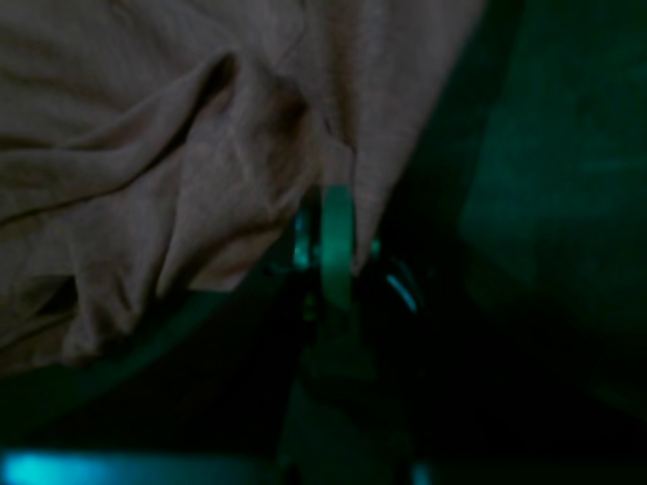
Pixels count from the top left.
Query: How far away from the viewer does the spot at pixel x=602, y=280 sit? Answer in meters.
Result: Roughly 0.102 meters.
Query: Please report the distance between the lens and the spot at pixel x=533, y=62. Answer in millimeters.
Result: Roughly 99 millimeters.
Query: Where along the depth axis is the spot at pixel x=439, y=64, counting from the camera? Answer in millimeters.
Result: Roughly 102 millimeters.
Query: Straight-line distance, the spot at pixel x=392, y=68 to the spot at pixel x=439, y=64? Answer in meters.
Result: Roughly 0.013 meters.
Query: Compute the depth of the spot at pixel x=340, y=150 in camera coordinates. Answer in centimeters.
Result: Roughly 11.7 centimeters.
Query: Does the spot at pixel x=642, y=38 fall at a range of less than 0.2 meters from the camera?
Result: Yes.
